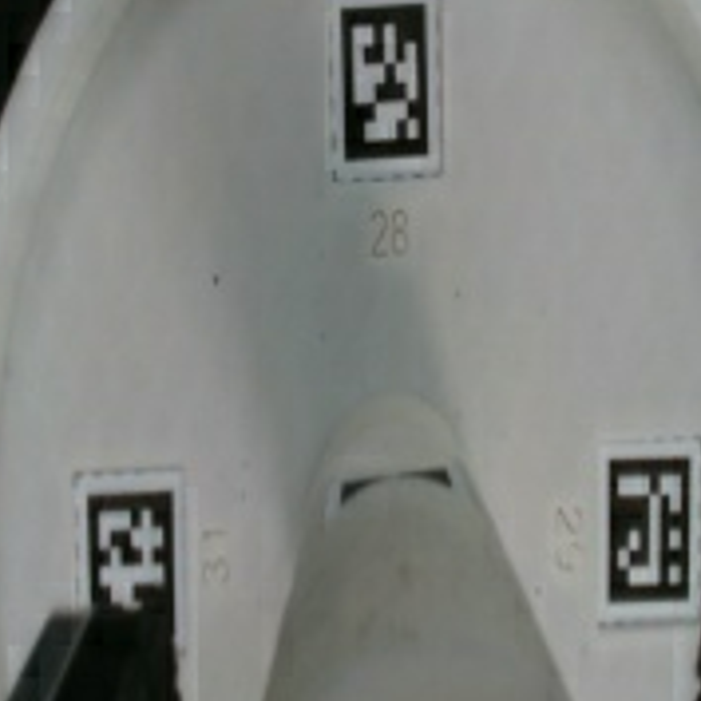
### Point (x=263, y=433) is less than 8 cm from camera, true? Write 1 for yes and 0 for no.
0

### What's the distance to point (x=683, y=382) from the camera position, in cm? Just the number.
14.7

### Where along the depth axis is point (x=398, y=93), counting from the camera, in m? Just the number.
0.146

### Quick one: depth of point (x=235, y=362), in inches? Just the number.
5.9

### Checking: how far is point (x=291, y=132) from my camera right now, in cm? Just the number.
14.7

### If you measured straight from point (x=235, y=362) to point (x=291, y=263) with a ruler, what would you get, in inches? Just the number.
0.7

